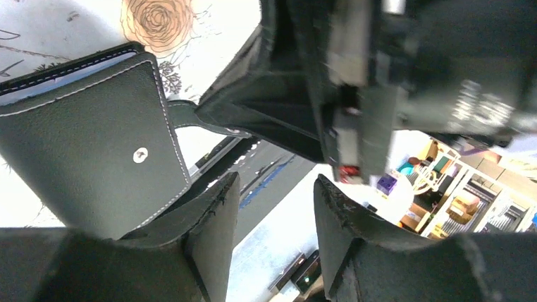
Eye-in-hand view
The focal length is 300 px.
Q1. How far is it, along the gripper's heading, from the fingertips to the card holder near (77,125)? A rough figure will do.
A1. 13 millimetres

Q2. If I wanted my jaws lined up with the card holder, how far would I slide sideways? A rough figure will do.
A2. left: 91 millimetres

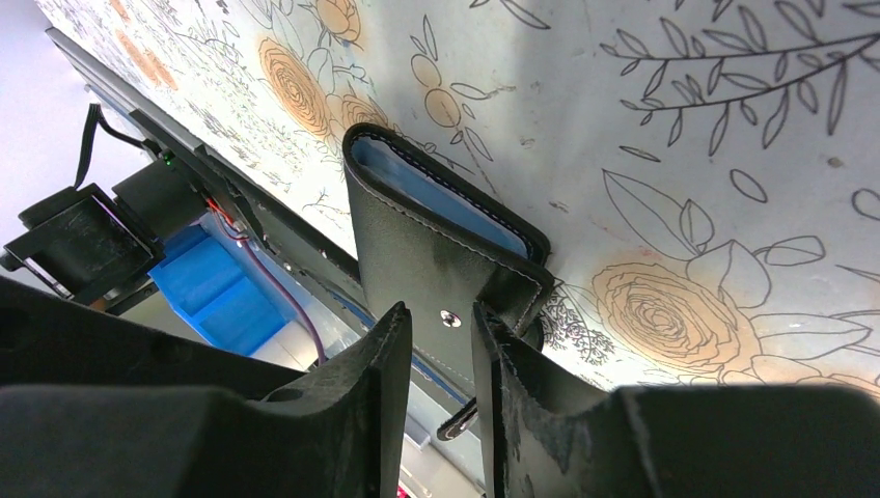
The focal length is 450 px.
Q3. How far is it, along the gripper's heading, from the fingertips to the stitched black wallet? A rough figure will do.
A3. 5 millimetres

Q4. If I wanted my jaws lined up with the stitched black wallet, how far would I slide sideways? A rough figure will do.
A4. right: 4 millimetres

